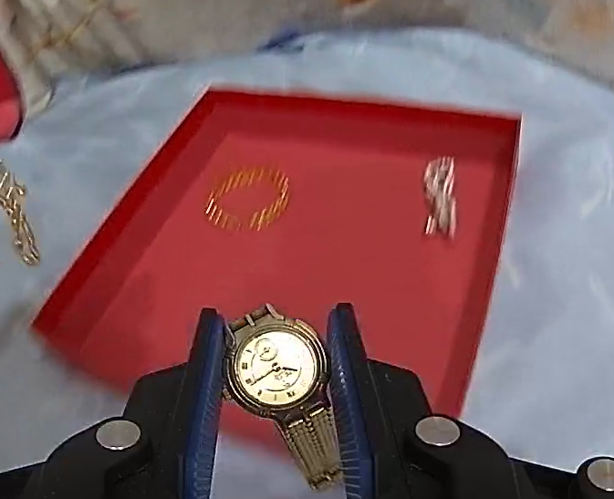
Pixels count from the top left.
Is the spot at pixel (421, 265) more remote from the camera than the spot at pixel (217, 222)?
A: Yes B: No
B
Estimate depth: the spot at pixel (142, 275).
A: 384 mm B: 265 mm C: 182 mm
A
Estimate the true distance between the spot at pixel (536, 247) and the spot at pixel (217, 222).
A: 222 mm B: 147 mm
A
